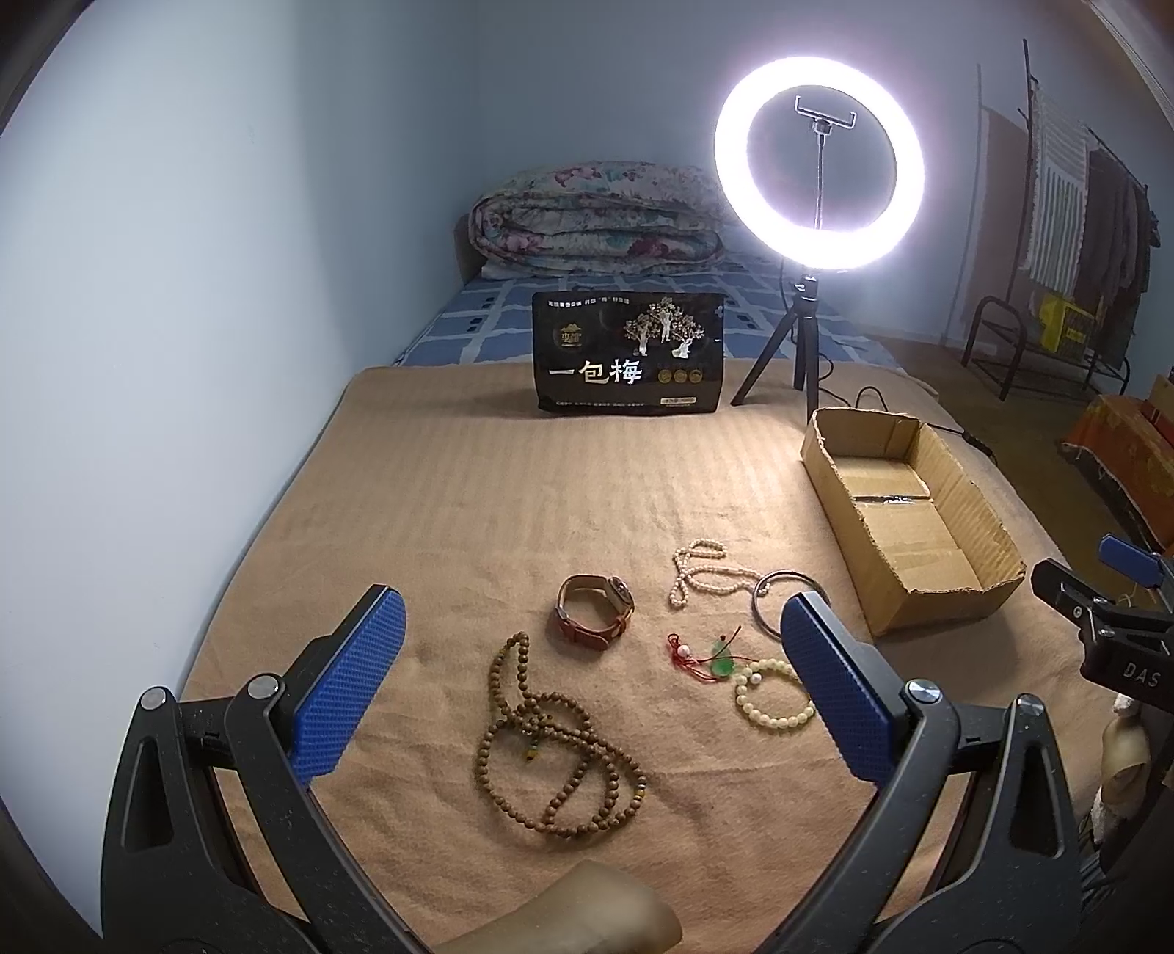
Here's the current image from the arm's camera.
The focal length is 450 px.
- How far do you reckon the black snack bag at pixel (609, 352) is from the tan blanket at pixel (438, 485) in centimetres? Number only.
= 25.2
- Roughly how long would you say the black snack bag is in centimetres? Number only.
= 23.3
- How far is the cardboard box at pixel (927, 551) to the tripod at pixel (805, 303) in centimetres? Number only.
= 32.2
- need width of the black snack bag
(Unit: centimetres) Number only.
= 15.1
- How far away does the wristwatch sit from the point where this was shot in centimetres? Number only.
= 33.8
